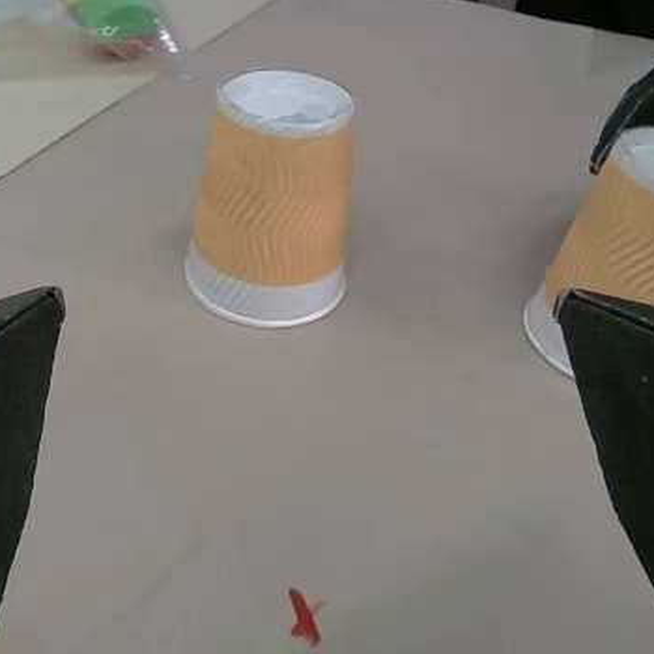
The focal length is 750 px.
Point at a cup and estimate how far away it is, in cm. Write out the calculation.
Position in the image: (266, 266)
Opposite edges: (262, 326), (278, 71)
Size in the image = √((278 - 262)² + (326 - 71)²) = 256 px
True size ≈ 10.2 cm
Distance = focal length × true size / size in the image = 750 × 10.2 / 256 = 29.9 cm
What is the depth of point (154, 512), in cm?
21.9
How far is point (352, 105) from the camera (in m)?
0.28
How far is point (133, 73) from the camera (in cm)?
49.5
